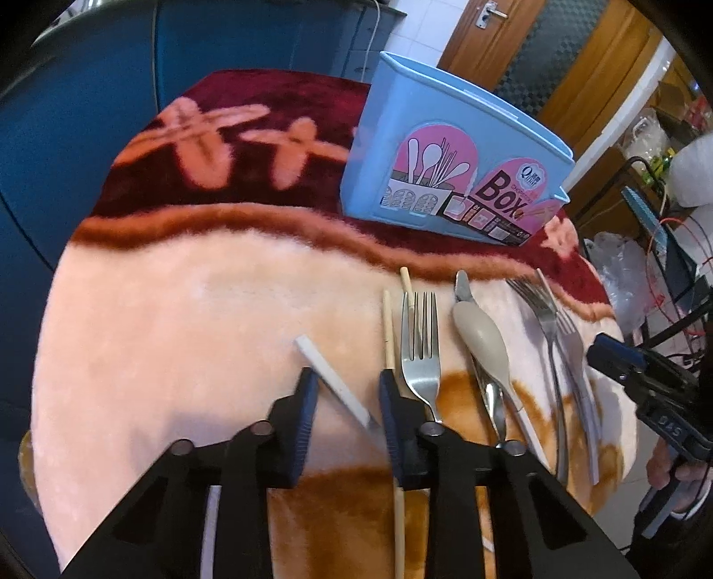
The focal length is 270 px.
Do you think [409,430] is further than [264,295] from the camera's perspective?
No

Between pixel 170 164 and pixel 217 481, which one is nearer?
pixel 217 481

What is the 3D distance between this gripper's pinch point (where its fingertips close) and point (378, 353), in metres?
0.020

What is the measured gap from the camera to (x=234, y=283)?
0.134m

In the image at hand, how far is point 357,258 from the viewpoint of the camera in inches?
6.40

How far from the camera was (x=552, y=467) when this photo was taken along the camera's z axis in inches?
5.15

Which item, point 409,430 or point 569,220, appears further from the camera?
point 569,220

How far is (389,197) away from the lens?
0.169m

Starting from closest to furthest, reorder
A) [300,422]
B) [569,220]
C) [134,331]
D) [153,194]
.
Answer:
1. [300,422]
2. [134,331]
3. [153,194]
4. [569,220]

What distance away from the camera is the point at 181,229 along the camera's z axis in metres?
0.140

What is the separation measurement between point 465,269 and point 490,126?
0.337ft

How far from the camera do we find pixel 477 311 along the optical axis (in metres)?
0.158

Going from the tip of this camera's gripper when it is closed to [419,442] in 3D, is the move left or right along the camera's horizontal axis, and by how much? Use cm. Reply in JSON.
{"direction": "right", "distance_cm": 2.1}

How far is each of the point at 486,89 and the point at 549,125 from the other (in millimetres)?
365

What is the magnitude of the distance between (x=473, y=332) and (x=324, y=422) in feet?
0.318

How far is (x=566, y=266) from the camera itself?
24.0 centimetres

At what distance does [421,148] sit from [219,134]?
177mm

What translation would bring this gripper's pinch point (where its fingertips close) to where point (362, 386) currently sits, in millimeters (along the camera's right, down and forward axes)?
(6, 5, 0)

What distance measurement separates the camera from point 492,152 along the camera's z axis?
0.429ft

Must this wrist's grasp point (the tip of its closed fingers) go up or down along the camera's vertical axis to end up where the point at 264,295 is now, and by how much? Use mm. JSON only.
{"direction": "up", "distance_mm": 40}

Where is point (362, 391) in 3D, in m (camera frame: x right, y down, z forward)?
(0.006, 0.042, 0.130)

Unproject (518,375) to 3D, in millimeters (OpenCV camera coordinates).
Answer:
(115, 48, 159)

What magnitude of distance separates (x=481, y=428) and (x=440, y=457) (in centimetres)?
9.3

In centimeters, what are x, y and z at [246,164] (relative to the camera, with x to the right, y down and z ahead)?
(-8.0, -10.8, 18.1)

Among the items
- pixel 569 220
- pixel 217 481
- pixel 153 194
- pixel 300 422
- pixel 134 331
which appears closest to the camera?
pixel 217 481

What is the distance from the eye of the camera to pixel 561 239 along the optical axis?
293 millimetres

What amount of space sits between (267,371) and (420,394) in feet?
0.245
